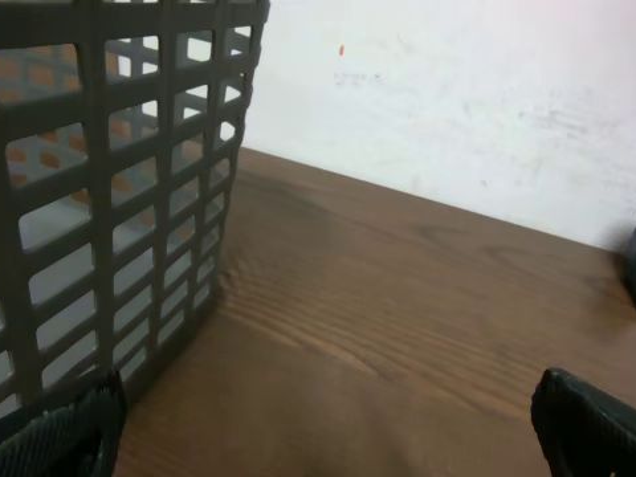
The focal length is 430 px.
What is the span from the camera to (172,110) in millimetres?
175

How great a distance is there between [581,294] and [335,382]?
0.313m

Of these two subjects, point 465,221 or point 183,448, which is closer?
point 183,448

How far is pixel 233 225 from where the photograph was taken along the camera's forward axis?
46.3 cm

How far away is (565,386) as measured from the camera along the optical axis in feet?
0.273

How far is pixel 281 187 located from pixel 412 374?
311 millimetres

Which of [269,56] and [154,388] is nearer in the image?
[154,388]

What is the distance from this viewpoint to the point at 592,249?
552 millimetres

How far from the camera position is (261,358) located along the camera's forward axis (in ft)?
1.039

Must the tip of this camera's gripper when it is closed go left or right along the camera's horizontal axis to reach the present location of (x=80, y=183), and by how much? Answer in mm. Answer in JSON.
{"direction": "left", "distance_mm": 78}

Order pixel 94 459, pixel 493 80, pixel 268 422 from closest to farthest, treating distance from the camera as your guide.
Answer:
pixel 94 459
pixel 268 422
pixel 493 80

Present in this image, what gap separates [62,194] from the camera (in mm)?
136

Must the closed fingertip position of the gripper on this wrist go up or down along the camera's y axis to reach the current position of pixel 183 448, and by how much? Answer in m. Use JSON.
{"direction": "down", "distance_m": 0.089}

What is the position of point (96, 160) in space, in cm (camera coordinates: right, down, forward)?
(-7.4, -2.6, 14.4)

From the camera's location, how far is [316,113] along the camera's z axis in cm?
60.3

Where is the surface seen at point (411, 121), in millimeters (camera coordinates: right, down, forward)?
(124, -155, 568)

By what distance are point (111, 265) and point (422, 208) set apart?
0.457 meters

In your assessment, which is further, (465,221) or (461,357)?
(465,221)

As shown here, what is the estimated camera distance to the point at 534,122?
0.522 meters

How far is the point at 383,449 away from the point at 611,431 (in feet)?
0.737

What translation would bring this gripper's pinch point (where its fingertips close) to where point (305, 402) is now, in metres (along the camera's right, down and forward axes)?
(-0.009, 0.077, 0.195)

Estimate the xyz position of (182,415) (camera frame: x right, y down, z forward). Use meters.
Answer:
(-0.084, 0.110, 0.268)

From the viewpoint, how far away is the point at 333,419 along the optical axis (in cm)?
28.2

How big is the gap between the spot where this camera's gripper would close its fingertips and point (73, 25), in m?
0.116

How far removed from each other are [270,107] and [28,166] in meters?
0.335

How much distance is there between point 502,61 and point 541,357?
343 mm

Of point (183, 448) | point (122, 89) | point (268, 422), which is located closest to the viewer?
point (122, 89)
